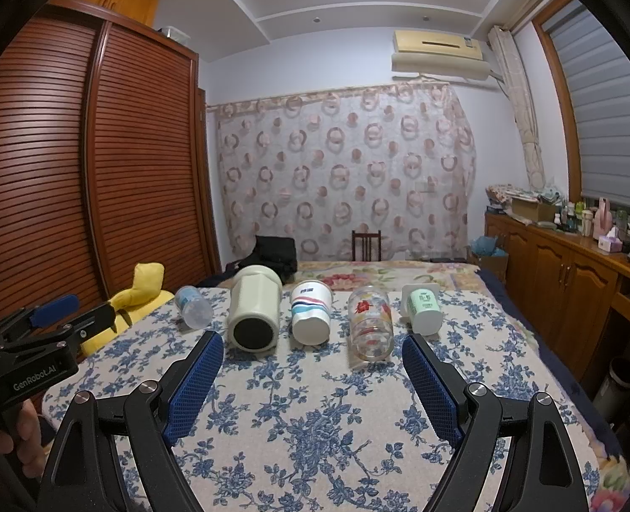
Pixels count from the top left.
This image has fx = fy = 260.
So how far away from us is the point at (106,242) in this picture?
72.5 centimeters.

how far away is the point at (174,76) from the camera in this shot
97.6 centimeters.

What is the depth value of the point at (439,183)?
189.1 centimeters.

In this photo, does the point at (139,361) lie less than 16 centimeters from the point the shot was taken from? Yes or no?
No.

